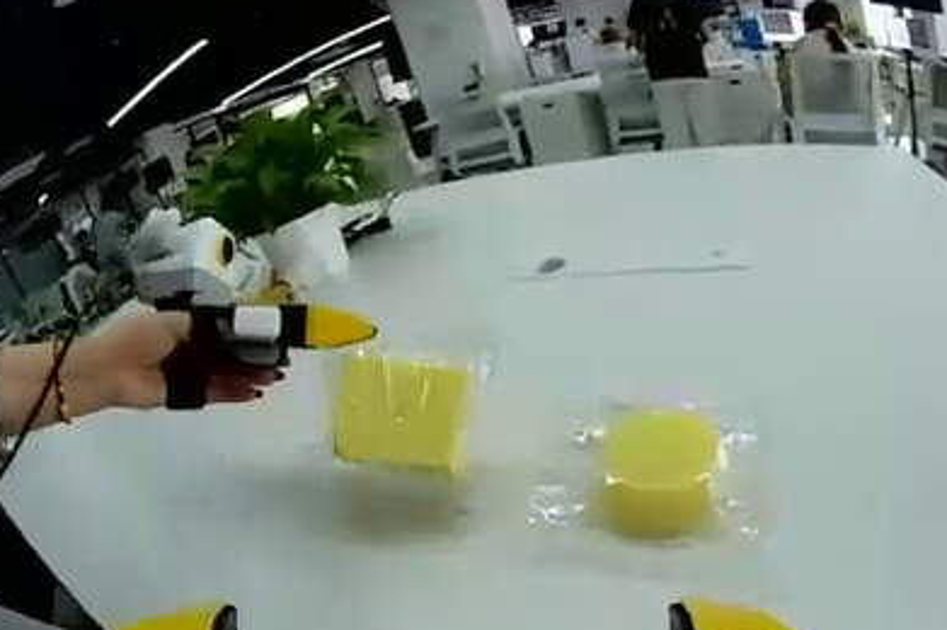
Going straight from the potted plant @ 279,178 to the square block @ 403,410 covers 534 millimeters.
When the square block @ 403,410 and the potted plant are compared by distance to the camera, the closer is the square block.
For the square block @ 403,410, the width is 95 millimeters.
Along the camera's viewing axis, the round block @ 664,471 is 275 millimeters out.
